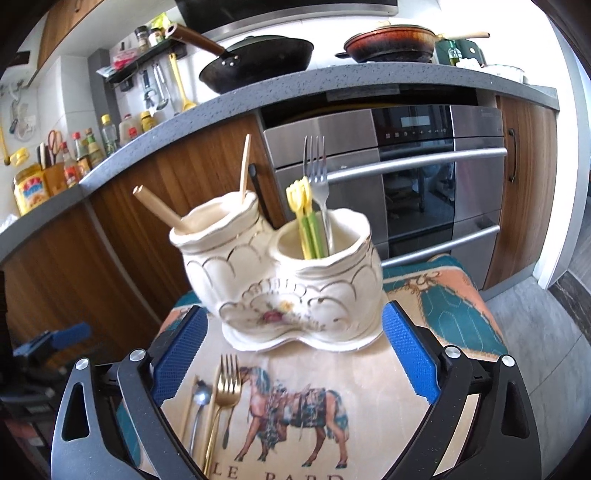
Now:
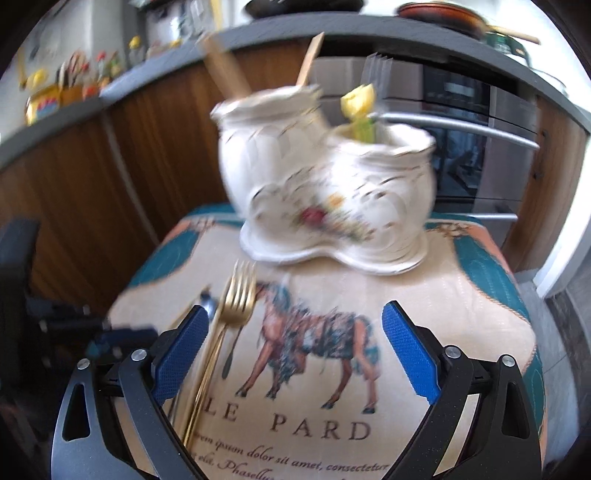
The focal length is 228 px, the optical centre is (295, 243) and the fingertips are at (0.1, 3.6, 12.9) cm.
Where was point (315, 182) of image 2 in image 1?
[266, 292]
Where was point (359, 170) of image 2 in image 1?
[299, 281]
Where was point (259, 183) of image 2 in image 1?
[220, 300]
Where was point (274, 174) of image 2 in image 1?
[230, 293]
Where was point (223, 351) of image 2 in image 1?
[221, 427]
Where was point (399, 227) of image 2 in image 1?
[346, 319]
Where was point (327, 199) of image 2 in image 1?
[280, 304]
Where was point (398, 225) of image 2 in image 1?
[344, 318]
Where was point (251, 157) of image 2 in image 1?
[209, 280]
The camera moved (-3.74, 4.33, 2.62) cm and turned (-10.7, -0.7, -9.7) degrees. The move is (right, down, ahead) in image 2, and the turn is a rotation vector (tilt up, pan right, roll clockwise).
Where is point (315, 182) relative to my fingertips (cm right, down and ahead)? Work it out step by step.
In image 1: (266, 292)
Lens distortion: small
Corrected for the turn = (266, 292) rotated by (10.7, 0.7, 9.7) degrees = (265, 244)
Disparity in y = 244 − 182 = 62 px
Pixels from centre = 244 − 243 = 1 px
Depth = (focal length × move down − pixels from centre × move ahead) ÷ disparity = (228 × 4.33 − 1 × 2.62) ÷ 62 = (987.24 − 2.62) ÷ 62 = 984.62 ÷ 62 = 15.9 cm
Right of the camera = (x − centre x) × depth ÷ focal length = (315 − 295) × 15.9 ÷ 228 = 1.4 cm
Down from the camera = (y − centre y) × depth ÷ focal length = (182 − 243) × 15.9 ÷ 228 = -4.3 cm
From the fingertips = (right, down, depth) − fingertips = (1.4, -4.3, 15.9) − (0.1, 3.6, 12.9) = (1.3, -7.9, 3.0) cm
Between the fingers? no
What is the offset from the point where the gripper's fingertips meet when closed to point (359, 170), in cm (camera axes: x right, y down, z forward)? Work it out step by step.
In image 1: (299, 281)
Lens distortion: small
Corrected for the turn = (299, 281) rotated by (10.7, 0.7, 9.7) degrees = (299, 239)
Disparity in y = 239 − 170 = 69 px
Pixels from centre = 239 − 243 = -4 px
Depth = (focal length × move down − pixels from centre × move ahead) ÷ disparity = (228 × 4.33 − (-4) × 2.62) ÷ 69 = (987.24 − (-10.48)) ÷ 69 = 997.72 ÷ 69 = 14.5 cm
Right of the camera ≈ 4.3 cm
Down from the camera ≈ -5.0 cm
From the fingertips = (right, down, depth) − fingertips = (4.3, -5.0, 14.5) − (0.1, 3.6, 12.9) = (4.2, -8.6, 1.6) cm
Between the fingers? no
